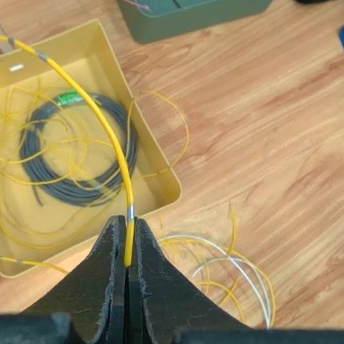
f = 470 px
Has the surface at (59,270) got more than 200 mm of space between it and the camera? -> yes
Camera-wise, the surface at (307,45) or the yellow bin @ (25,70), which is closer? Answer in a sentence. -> The yellow bin @ (25,70) sits closer.
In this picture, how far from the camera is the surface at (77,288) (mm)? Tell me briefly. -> Maybe 87 mm.
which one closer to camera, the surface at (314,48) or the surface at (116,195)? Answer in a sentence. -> The surface at (116,195) is in front.
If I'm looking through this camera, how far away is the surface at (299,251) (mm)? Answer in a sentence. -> That's 517 mm.
